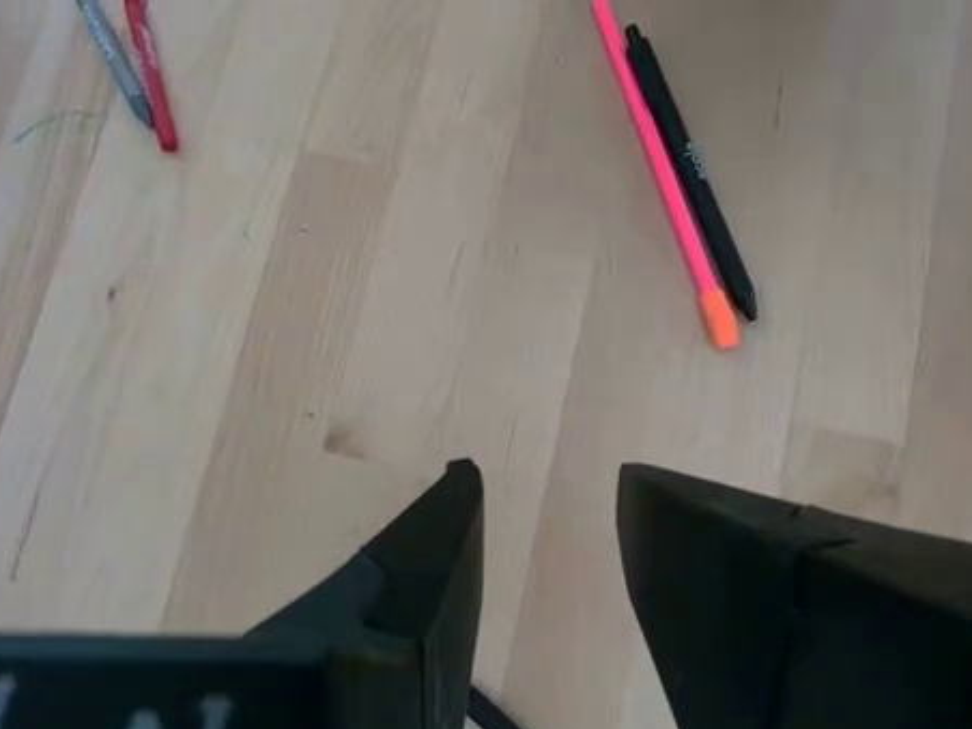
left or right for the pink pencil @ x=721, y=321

right

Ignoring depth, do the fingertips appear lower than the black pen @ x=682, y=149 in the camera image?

Yes.

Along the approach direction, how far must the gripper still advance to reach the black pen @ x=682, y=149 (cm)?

23.2 centimeters more.

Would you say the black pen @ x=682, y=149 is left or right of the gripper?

Hmm, right.

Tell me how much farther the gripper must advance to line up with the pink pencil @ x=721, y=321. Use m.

The pink pencil @ x=721, y=321 is 0.191 meters ahead.

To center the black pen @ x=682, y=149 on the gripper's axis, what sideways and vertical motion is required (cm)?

Go 7.7 centimeters right and 4.3 centimeters up.

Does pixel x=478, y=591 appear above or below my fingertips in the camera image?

Pixel x=478, y=591 appears below the fingertips in the camera image.

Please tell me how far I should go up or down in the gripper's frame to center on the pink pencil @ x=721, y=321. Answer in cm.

Move 2.3 centimeters down.

